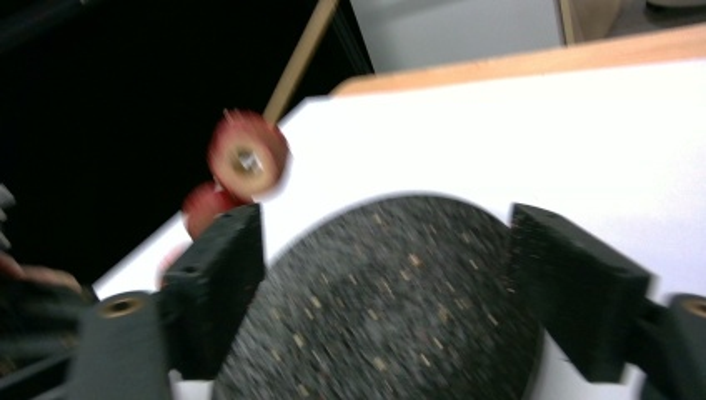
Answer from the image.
Q1. What's the spatial distance between the point at (405,69) and the point at (450,52)? (Unit: meters) Roughly is fine. Number only.
A1. 0.25

Q2. By what amount is the point at (412,227) deeper than the point at (596,302)? (Unit: meters) Roughly is fine. Number only.
A2. 0.19

Q3. camera to the point at (450,52) distance pls
(Unit: meters) Roughly is fine. Number only.
A3. 1.63

